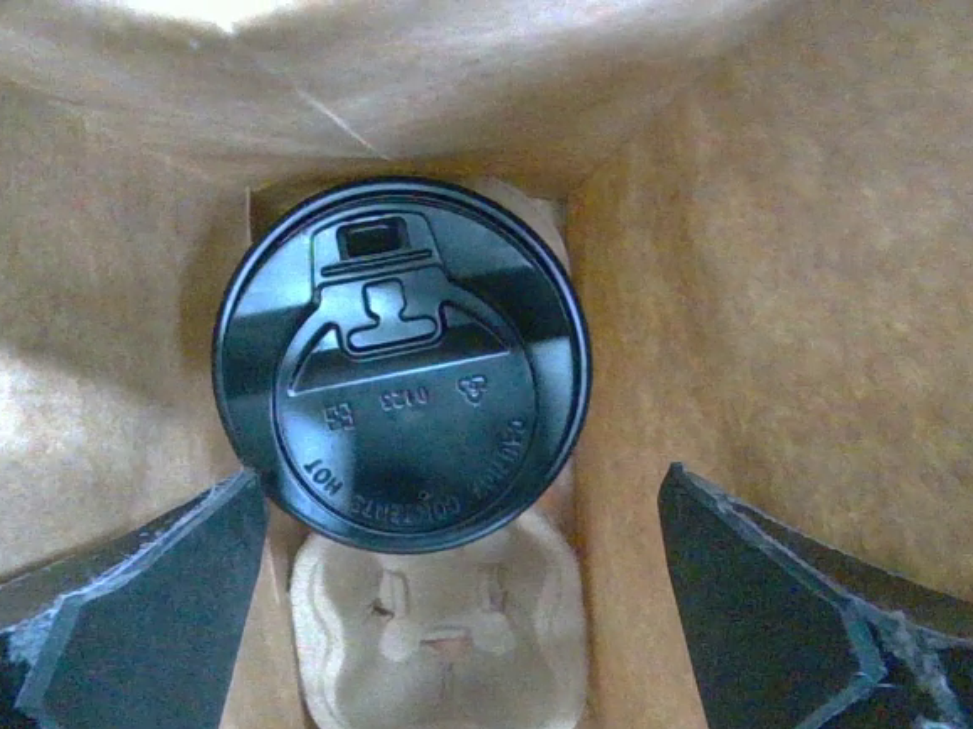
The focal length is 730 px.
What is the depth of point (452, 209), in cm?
16.5
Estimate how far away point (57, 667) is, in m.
0.073
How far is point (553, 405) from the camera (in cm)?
16.5
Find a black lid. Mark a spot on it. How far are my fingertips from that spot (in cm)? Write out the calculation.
Where the fingertips would meet: at (460, 487), depth ≈ 15.0 cm
Black lid: at (405, 351), depth ≈ 16.9 cm
Forward = object depth − fingertip depth = 16.9 − 15.0 = 1.9 cm
Right of the fingertips ≈ -1.3 cm
Down from the fingertips ≈ -2.9 cm
Distance = √(forward² + right² + down²) = √(1.9² + (-1.3)² + (-2.9)²) = 3.7 cm
